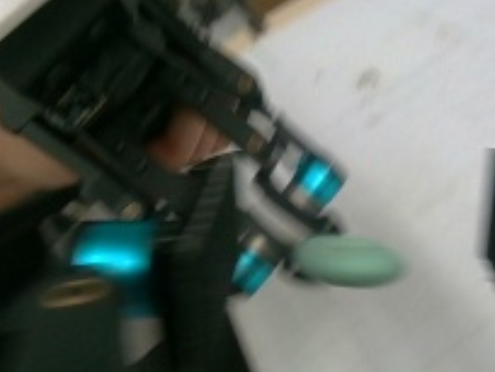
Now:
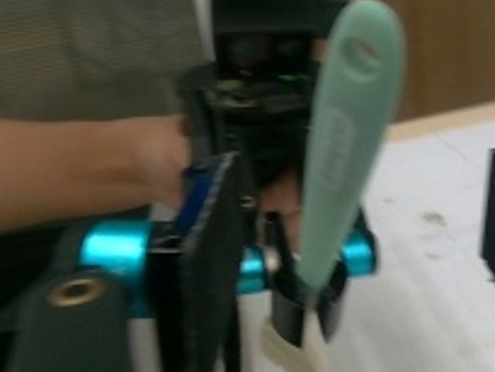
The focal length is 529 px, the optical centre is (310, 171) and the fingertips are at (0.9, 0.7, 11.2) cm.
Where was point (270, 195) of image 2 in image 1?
[169, 144]
